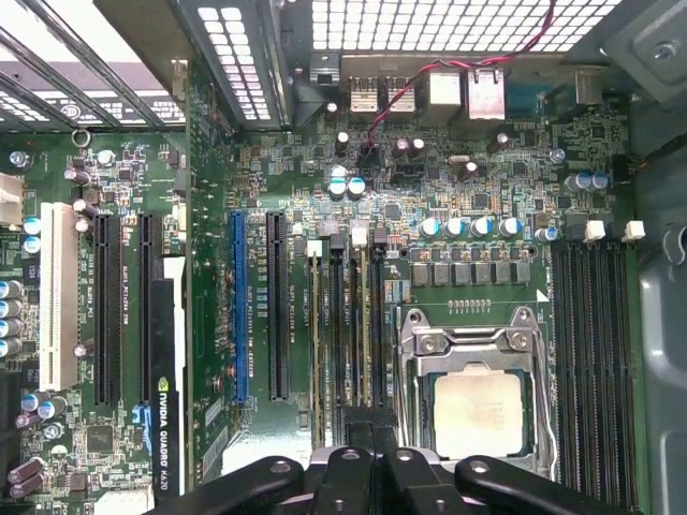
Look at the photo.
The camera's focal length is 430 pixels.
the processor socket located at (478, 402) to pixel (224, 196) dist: 15 centimetres
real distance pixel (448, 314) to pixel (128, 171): 17 centimetres
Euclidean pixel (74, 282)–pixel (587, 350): 25 centimetres
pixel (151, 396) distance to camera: 14 centimetres
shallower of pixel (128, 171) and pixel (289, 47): Pixel (289, 47)
